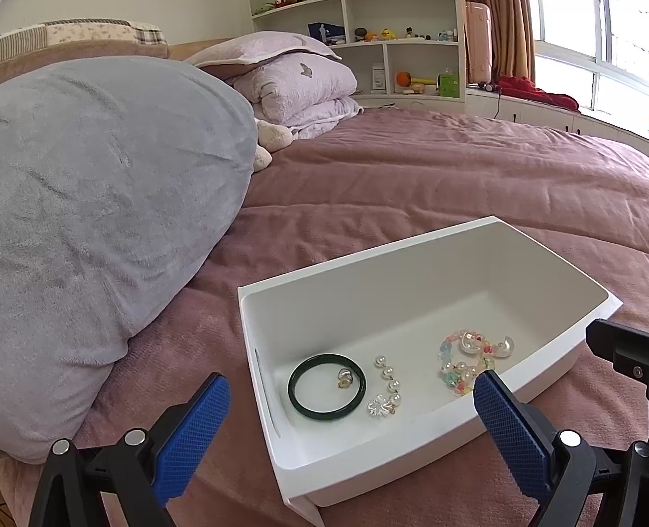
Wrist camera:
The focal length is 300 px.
Operator: Compute the depth difference, the surface at [383, 176] minus the surface at [230, 450]. In cm, please.
Robot: 35.1 centimetres behind.
Operator: In this picture, how far from the camera is the surface at [497, 356] (cm)?
Robot: 25.6 centimetres from the camera.
Operator: Measure the straight-line distance from the surface at [477, 364] to the surface at [497, 356]. In cm, please.
Robot: My estimate is 2.6 centimetres.
Operator: Need depth of the surface at [433, 360] from the camera. In cm, please.
Robot: Its depth is about 27.4 centimetres.
Operator: Could you estimate how far the surface at [477, 364] is from the camera (cm)?
Robot: Looks like 25.3 centimetres.
Operator: Find the depth of the surface at [310, 415]. In cm, please.
Robot: Roughly 23.9 centimetres.
